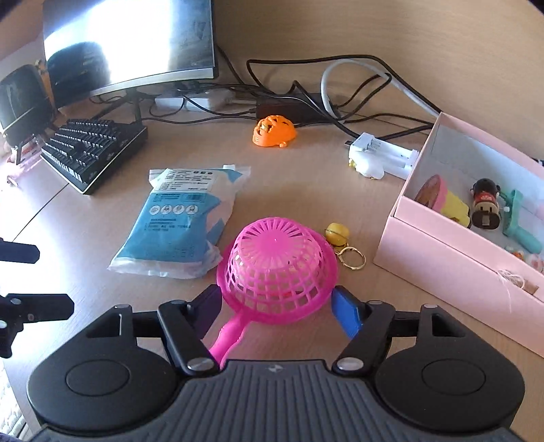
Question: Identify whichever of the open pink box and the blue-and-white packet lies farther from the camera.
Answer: The blue-and-white packet

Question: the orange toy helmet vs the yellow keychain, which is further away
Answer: The orange toy helmet

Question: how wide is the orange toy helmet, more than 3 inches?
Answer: Nope

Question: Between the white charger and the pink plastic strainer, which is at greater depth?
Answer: The white charger

